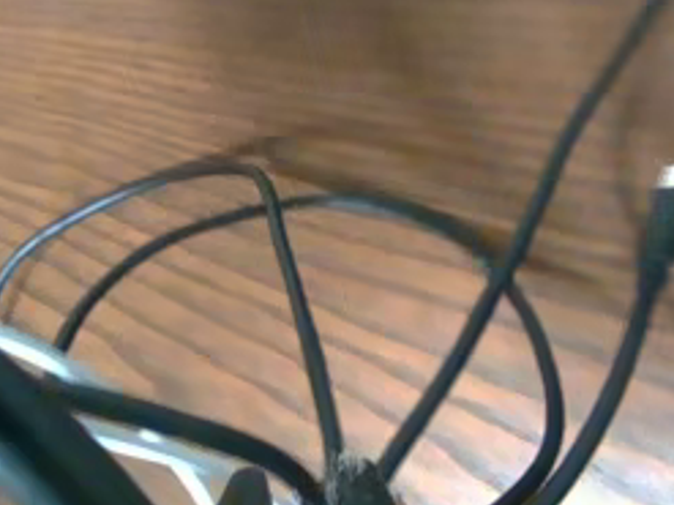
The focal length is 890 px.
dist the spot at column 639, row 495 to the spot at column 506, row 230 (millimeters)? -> 83
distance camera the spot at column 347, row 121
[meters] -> 0.306
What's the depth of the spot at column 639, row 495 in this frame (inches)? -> 9.7
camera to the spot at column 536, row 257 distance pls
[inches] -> 10.5
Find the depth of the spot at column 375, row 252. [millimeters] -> 296
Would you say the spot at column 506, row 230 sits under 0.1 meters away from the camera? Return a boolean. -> false
